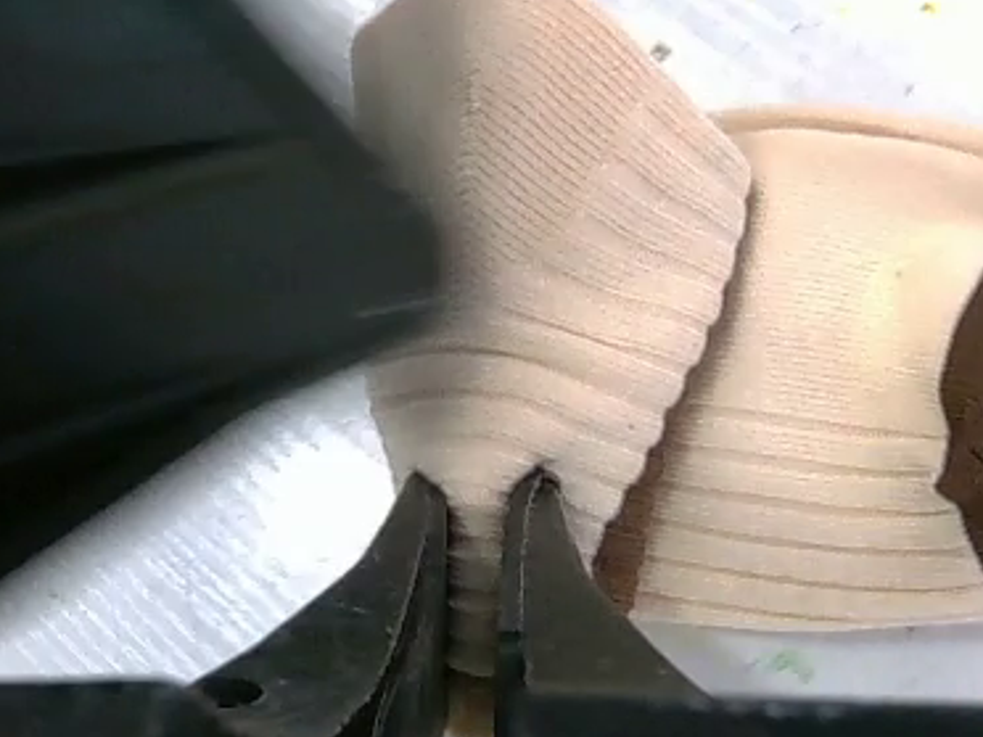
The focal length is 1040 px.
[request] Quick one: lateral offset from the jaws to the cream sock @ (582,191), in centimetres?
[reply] About 1.3 centimetres right, I think.
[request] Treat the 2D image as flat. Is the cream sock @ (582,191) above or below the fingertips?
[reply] The cream sock @ (582,191) appears above the fingertips in the 2D image.
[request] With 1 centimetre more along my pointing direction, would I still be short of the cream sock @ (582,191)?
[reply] yes
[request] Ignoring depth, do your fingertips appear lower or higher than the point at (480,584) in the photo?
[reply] The fingertips are higher in the photo.
